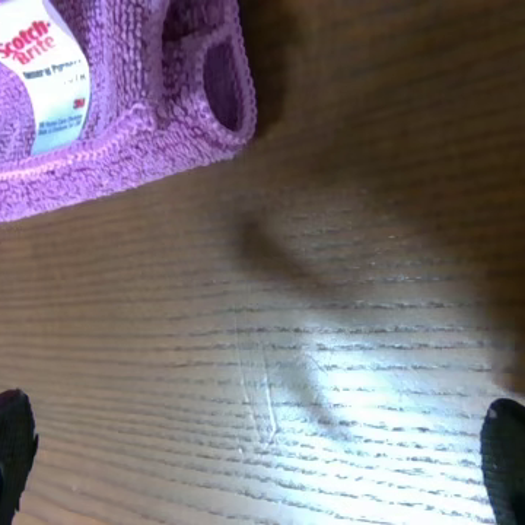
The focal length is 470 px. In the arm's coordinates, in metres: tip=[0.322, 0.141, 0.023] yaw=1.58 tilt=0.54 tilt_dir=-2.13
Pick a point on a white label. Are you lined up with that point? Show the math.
White label: at (19, 31)
Going straight down, the gripper lands at: (314, 373)
Offset right in the picture ~ -0.058 m
Offset up in the picture ~ 0.085 m
Picture right, in the arm's axes = (cos(yaw), sin(yaw)) = (cos(1.58), sin(1.58)) = (-0.009, 1.000)
Picture up, in the arm's axes = (-sin(yaw), cos(yaw)) = (-1.000, -0.009)
Move = offset right * picture right + offset up * picture up = -0.058 * (-0.009, 1.000) + 0.085 * (-1.000, -0.009) = (-0.084, -0.059) m
Target = tip + move = (0.322, 0.141) + (-0.084, -0.059) = (0.238, 0.082) m
Length of the move = sqrt((-0.084)**2 + (-0.059)**2) = 0.103 m
Lined up (within 0.02 m)? 0.103 >= 0.02, so no
